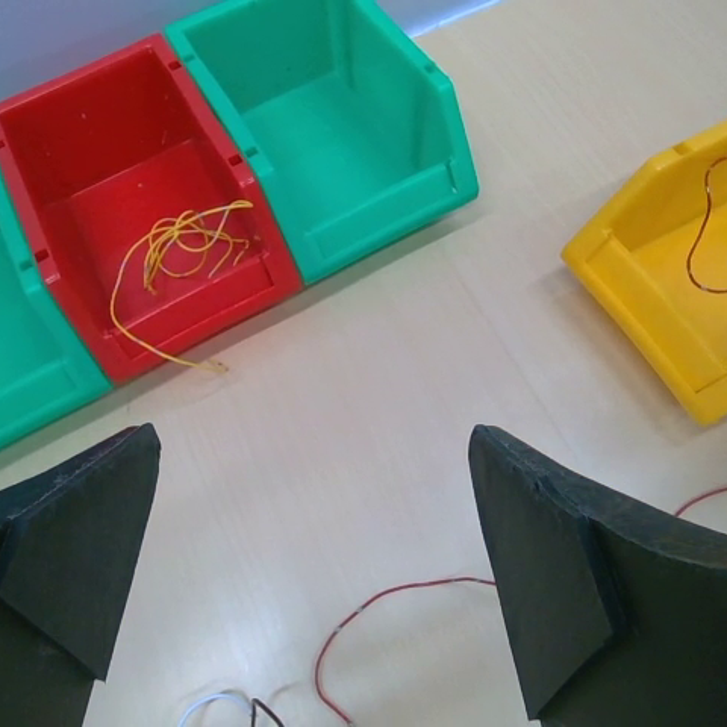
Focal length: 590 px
Pushing it toward the image centre, which direction does the yellow bin located at x=676, y=326 go: left or right? left
To push the red bin located at x=114, y=147 off the farther of the photo's left and right edges, which side of it do I poke, left or right? left
If the camera had to dodge the red bin located at x=114, y=147, which way should it dodge, right or left? right
